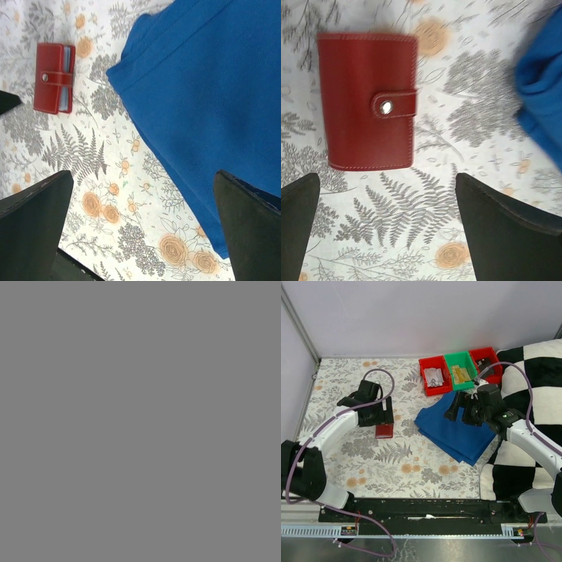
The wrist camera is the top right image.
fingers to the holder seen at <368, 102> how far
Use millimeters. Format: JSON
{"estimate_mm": 68}
